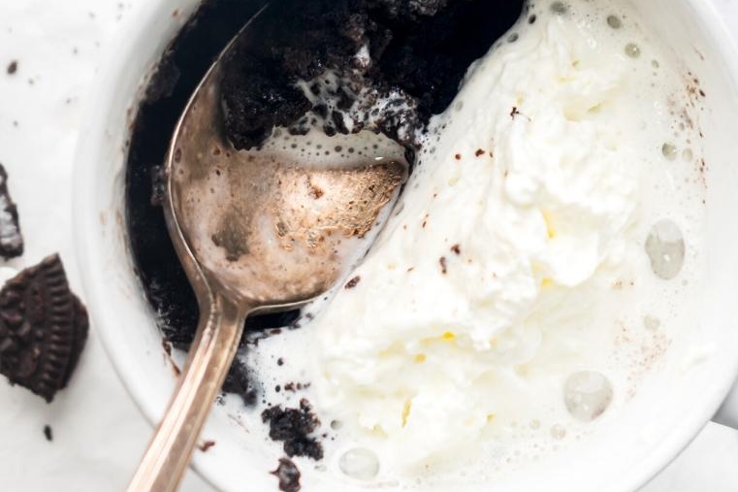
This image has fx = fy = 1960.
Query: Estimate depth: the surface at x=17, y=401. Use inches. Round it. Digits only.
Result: 13
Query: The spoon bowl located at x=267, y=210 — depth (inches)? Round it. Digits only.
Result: 12
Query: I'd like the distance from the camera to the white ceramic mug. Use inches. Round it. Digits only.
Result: 11
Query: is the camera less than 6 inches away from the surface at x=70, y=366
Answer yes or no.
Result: no
